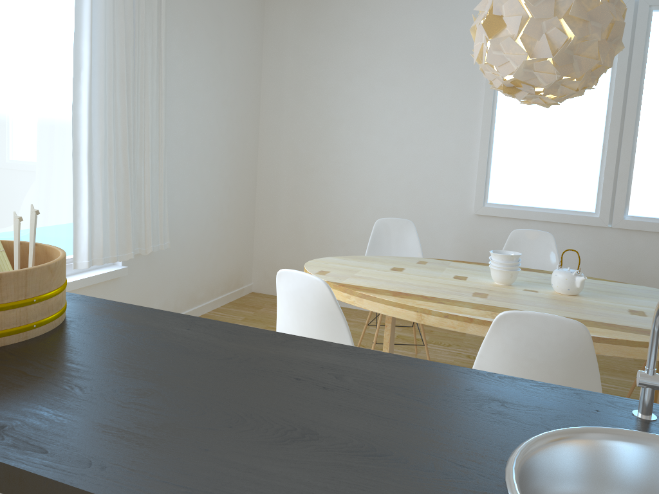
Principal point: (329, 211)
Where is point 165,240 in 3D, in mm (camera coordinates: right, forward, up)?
(-1071, 3723, -195)

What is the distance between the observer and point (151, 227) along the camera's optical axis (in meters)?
3.50

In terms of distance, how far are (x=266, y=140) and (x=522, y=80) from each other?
2906mm

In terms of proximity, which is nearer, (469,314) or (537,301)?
(469,314)

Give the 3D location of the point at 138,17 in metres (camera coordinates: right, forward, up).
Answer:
(-1.10, 3.28, 1.12)

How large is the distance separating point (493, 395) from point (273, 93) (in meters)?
4.20

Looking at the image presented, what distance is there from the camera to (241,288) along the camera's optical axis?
16.2 feet

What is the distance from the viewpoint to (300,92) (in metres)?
4.79

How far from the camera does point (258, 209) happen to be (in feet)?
16.5

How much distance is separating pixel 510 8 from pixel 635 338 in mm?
1355

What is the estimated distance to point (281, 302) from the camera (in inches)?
84.8

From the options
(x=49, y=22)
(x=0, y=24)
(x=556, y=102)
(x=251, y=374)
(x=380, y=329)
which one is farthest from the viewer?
(x=380, y=329)

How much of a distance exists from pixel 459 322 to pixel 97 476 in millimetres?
1741

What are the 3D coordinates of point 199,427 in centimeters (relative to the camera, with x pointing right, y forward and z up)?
(-18, 80, -30)

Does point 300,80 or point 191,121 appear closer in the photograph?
point 191,121

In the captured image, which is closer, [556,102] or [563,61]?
[563,61]

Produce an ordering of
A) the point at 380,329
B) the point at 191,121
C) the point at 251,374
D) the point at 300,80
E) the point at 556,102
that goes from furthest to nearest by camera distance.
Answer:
the point at 300,80 → the point at 380,329 → the point at 191,121 → the point at 556,102 → the point at 251,374

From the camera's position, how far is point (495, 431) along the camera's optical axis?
2.75 feet

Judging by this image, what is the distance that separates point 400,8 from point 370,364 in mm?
3877

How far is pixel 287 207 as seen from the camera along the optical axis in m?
4.92

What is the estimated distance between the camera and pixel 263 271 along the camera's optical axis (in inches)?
199

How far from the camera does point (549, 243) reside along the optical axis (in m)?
3.56

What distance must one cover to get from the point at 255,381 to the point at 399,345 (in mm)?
3125
